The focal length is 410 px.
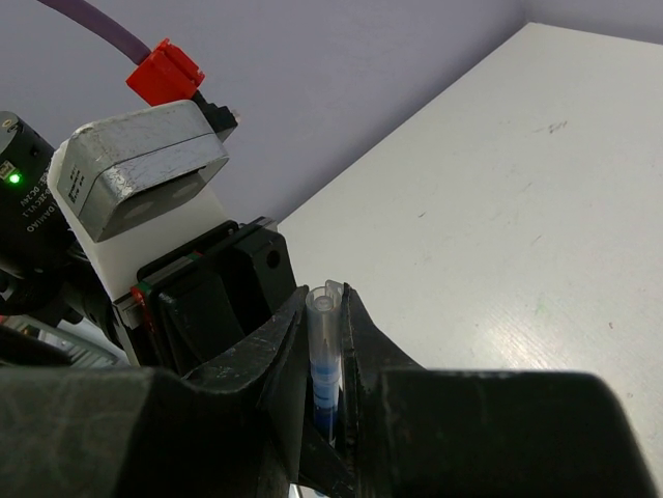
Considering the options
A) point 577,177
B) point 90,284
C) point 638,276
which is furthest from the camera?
point 577,177

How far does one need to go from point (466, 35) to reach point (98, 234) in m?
0.78

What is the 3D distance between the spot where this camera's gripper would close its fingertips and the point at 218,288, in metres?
0.04

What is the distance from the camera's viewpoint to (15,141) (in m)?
0.16

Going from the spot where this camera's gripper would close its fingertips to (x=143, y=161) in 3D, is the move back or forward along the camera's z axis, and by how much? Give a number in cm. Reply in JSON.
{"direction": "back", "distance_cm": 3.3}

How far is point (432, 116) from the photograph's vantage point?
0.72m

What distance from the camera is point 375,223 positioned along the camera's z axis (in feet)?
2.08

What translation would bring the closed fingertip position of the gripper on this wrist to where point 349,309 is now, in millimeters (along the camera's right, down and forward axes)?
(8, 0, -30)

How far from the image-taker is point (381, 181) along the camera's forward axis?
68.7cm

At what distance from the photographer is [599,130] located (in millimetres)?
515

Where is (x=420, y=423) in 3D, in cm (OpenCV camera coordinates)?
(0.6, 1.4, 3.2)

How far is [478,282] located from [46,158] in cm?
42.9

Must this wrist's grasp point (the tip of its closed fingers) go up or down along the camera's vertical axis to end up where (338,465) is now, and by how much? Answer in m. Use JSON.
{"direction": "down", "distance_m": 0.074}

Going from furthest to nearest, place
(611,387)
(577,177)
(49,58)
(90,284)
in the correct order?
(49,58) > (577,177) > (611,387) > (90,284)

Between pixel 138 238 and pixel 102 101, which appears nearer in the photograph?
pixel 138 238

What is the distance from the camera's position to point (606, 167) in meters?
0.48

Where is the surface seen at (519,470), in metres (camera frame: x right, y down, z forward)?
(0.013, 0.017, 0.030)

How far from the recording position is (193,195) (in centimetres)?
15.9

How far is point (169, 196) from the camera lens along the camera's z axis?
139 mm

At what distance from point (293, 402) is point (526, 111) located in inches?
24.80

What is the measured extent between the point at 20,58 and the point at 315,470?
63.7cm

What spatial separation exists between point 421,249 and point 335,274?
13.8cm

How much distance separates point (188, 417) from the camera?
4.0cm

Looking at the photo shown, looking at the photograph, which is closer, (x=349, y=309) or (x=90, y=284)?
(x=349, y=309)

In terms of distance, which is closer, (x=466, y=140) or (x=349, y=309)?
(x=349, y=309)

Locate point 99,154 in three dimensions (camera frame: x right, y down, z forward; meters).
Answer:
(-0.066, -0.025, 0.110)

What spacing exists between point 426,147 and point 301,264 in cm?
28.2
